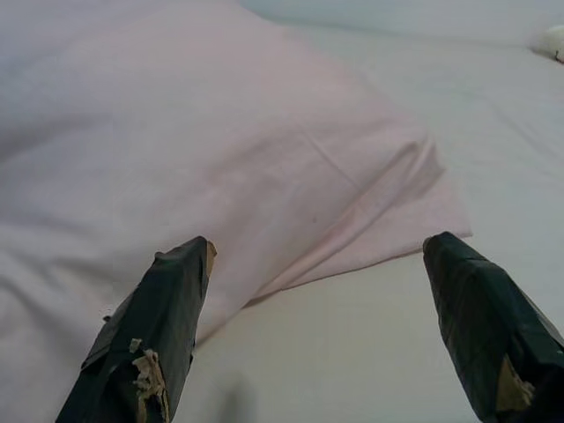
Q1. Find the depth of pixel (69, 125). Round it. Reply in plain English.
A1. Maybe 16 cm.

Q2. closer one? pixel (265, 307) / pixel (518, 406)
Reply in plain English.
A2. Pixel (518, 406) is closer to the camera.

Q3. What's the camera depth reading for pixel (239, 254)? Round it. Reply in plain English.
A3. Looks like 20 cm.

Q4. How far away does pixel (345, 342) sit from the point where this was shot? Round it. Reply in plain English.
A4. I'd say 24 cm.

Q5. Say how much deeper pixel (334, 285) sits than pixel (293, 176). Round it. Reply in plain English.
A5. by 6 cm

